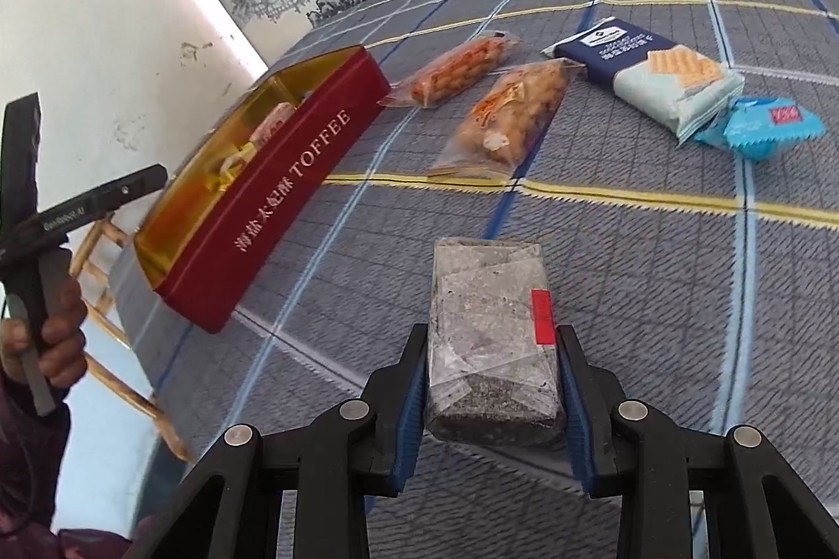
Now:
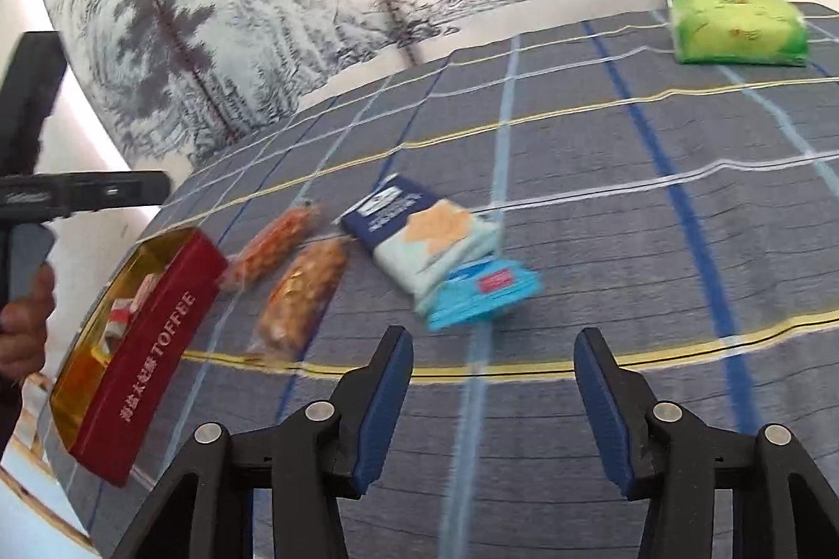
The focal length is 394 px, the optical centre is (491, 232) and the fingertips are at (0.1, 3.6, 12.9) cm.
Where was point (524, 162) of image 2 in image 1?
[742, 36]
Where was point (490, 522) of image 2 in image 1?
[773, 365]
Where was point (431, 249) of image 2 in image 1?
[685, 83]
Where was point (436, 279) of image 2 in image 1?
[696, 109]
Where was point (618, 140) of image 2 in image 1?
[826, 43]
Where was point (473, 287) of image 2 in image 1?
[765, 115]
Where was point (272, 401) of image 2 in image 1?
[476, 221]
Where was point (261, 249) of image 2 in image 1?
[448, 70]
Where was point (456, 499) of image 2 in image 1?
[736, 336]
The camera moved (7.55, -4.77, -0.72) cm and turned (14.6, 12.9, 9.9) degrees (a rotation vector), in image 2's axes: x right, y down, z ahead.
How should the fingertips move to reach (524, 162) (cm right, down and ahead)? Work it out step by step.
Same point in image 1: (742, 36)
Lens distortion: too large to triangulate
Depth ≈ 26.9 cm
Right of the camera = (x - centre x) · depth / focal length = (524 - 491) · 26.9 / 394 = 2.3 cm
Down from the camera = (y - centre y) · depth / focal length = (162 - 232) · 26.9 / 394 = -4.8 cm
From the fingertips = (right, down, depth) - fingertips = (2.3, -4.8, 26.9) - (0.1, 3.6, 12.9) = (2.2, -8.4, 14.0) cm
Between the fingers? no
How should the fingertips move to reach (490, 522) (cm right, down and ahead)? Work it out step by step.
Same point in image 1: (773, 365)
Lens distortion: too large to triangulate
Depth ≈ 11.1 cm
Right of the camera ≈ 0.0 cm
Down from the camera ≈ 10.1 cm
From the fingertips = (right, down, depth) - fingertips = (0.0, 10.1, 11.1) - (0.1, 3.6, 12.9) = (-0.1, 6.5, -1.8) cm
Between the fingers? no
